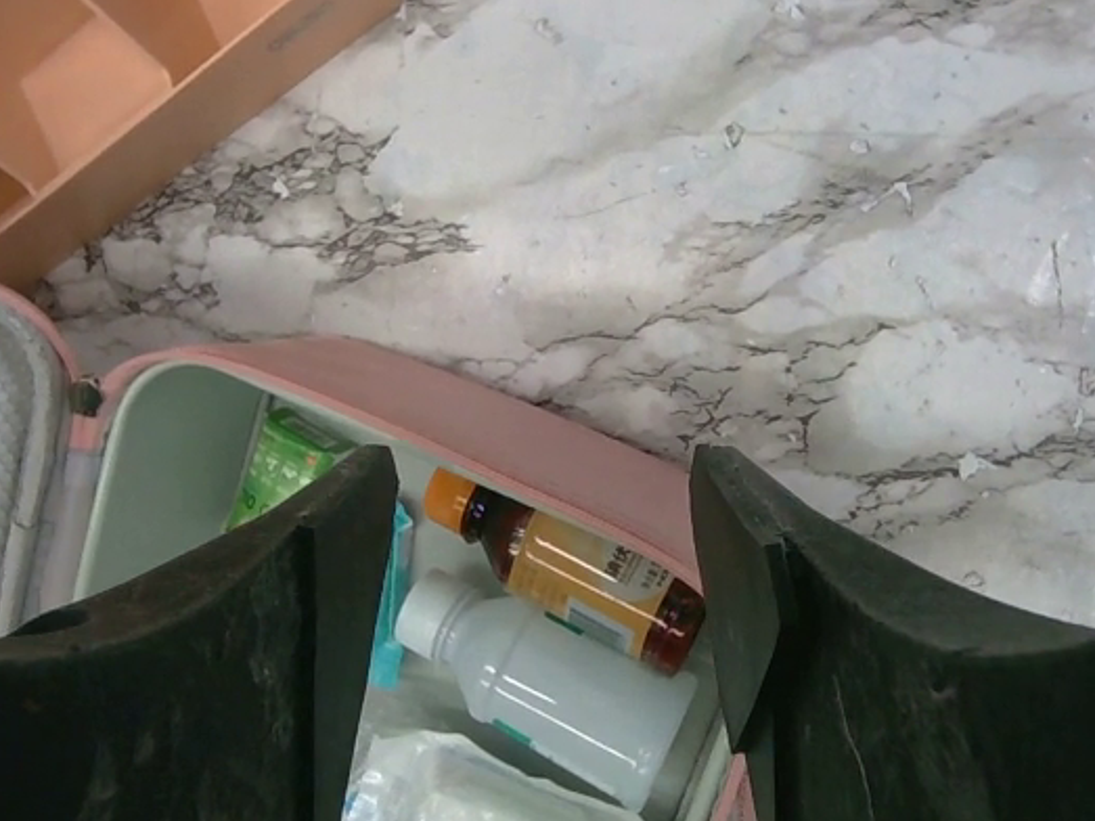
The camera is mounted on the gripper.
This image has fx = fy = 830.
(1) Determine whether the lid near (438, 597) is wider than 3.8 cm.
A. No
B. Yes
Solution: A
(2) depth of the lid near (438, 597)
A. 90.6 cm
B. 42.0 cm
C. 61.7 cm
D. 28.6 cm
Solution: D
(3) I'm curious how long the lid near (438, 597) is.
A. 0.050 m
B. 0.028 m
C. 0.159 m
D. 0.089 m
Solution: B
